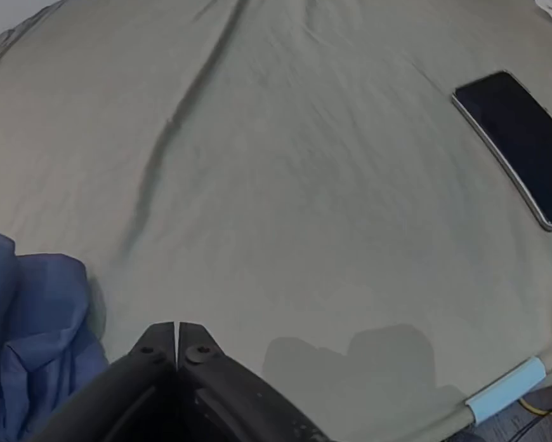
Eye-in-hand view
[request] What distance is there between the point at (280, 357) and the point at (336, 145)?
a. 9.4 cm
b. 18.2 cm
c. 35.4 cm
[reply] b
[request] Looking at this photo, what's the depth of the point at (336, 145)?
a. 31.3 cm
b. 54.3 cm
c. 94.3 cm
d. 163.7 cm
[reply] a
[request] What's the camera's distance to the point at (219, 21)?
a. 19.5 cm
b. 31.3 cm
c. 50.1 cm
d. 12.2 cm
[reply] c
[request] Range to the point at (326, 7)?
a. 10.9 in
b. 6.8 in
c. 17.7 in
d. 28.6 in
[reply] c
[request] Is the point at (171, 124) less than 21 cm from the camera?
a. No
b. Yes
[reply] a
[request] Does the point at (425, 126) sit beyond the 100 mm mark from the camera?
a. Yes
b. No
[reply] a
